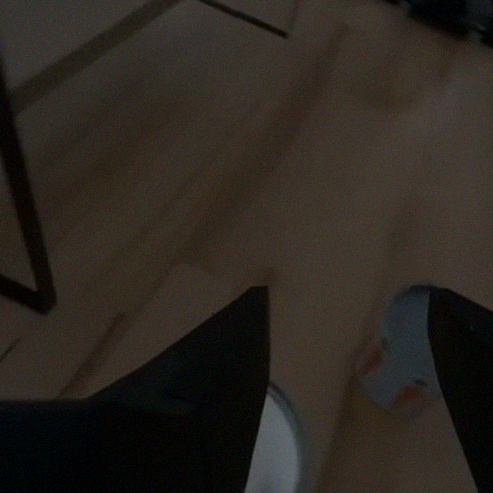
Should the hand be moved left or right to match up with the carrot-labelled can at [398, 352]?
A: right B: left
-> A: right
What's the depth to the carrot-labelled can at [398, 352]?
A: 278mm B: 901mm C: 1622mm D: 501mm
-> A: 278mm
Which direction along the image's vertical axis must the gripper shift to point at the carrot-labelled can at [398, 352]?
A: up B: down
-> B: down
